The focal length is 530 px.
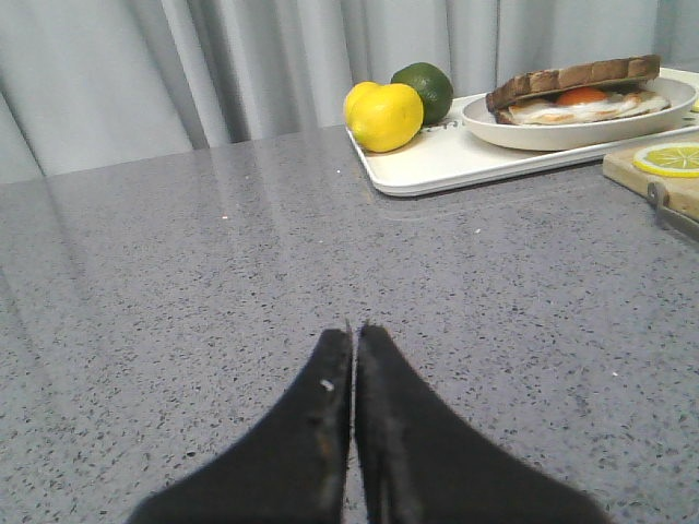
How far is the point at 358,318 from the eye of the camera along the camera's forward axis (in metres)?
0.276

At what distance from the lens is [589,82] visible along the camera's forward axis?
482 millimetres

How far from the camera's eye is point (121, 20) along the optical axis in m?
0.627

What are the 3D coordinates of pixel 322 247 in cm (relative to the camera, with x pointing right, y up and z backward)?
(-1.9, -0.6, -36.5)

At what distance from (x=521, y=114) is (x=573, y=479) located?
1.248 feet

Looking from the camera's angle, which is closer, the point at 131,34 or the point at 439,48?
the point at 131,34

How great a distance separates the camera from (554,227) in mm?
334

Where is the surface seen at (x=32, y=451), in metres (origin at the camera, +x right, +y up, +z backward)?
(-0.135, -0.091, -0.229)

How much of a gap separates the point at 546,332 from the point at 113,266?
306 mm

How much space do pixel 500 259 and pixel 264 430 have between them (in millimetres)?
249

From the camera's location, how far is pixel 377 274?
31.5 cm

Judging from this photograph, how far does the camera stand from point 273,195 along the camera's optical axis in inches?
19.04

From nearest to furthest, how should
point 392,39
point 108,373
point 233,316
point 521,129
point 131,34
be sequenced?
point 108,373 < point 233,316 < point 521,129 < point 131,34 < point 392,39

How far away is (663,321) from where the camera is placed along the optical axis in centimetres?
23.7

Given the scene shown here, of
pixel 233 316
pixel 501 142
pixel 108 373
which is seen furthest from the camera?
pixel 501 142

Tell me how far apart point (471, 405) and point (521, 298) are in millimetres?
78

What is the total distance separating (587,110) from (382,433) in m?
0.464

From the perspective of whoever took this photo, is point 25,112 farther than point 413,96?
Yes

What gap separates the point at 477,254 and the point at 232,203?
0.251m

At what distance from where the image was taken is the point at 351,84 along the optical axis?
718 mm

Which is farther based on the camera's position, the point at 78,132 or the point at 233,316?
the point at 78,132

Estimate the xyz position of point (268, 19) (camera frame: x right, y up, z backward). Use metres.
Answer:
(-0.104, 0.275, -0.678)

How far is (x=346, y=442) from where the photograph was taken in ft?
0.318
